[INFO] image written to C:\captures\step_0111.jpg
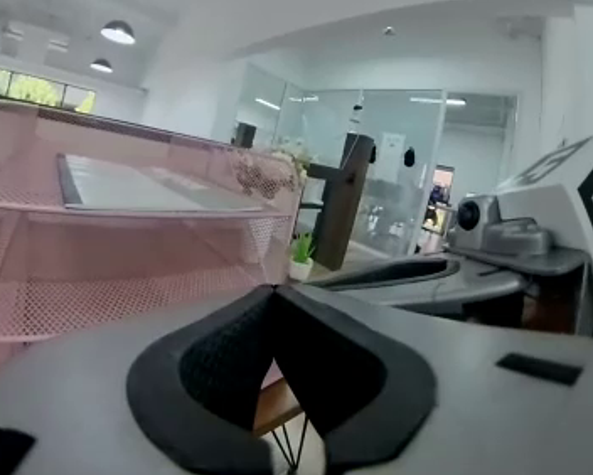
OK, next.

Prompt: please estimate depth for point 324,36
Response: roughly 1.8 metres

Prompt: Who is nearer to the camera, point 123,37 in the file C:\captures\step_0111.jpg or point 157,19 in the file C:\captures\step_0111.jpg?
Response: point 123,37 in the file C:\captures\step_0111.jpg

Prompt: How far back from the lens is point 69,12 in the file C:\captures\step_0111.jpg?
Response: roughly 2.5 metres

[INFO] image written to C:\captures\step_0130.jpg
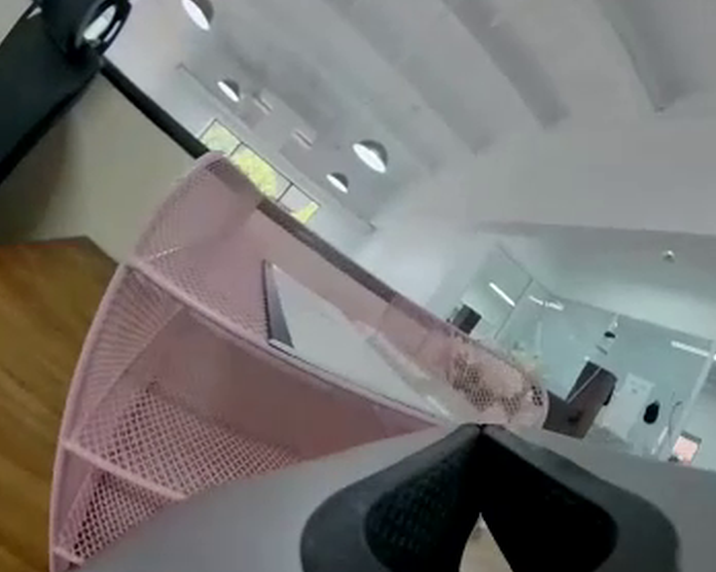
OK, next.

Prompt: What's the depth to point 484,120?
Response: roughly 3.5 metres

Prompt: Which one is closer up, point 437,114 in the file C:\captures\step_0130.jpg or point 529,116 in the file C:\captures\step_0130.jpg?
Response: point 529,116 in the file C:\captures\step_0130.jpg

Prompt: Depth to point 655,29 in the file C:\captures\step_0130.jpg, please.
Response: roughly 1.1 metres

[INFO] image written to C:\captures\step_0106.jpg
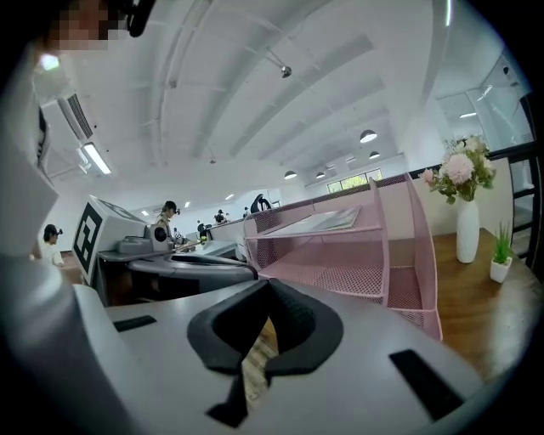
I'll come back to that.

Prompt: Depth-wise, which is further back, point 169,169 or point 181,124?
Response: point 169,169

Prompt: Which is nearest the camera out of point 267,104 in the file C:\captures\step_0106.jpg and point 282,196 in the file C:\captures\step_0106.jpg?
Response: point 267,104 in the file C:\captures\step_0106.jpg

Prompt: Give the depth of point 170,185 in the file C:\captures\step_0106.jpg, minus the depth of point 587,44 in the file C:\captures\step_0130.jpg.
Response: 1.9 metres

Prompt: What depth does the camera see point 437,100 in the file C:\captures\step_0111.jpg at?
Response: roughly 2.6 metres

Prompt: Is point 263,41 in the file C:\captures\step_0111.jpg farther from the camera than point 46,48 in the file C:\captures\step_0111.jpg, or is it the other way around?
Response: point 46,48 in the file C:\captures\step_0111.jpg

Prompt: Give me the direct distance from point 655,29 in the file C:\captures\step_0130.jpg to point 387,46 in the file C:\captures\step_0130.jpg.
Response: roughly 3.2 metres

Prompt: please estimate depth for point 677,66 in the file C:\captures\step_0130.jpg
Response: roughly 1.2 metres

